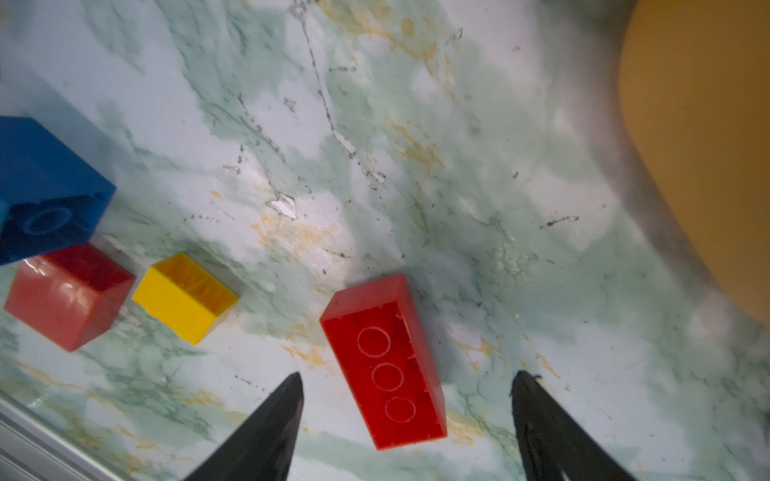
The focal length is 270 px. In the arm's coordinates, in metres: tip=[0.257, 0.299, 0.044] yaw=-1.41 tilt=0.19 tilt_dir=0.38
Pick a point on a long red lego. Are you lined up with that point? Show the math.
Long red lego: pixel (370, 321)
Spot straight below the gripper: (403, 364)
Gap right in the picture ≈ -0.011 m
Gap up in the picture ≈ 0.017 m
Picture right, in the arm's axes = (cos(yaw), sin(yaw)) = (cos(-1.41), sin(-1.41)) = (0.160, -0.987)
Picture up, in the arm's axes = (-sin(yaw), cos(yaw)) = (0.987, 0.160)
Move = gap right × picture right + gap up × picture up = -0.011 × (0.160, -0.987) + 0.017 × (0.987, 0.160) = (0.015, 0.014) m
Goal = tip + move = (0.257, 0.299) + (0.015, 0.014) = (0.272, 0.313) m
Distance to move = √(0.015² + 0.014²) = 0.021 m
Lined up (within 0.02 m)? 0.021 ≥ 0.02, so no
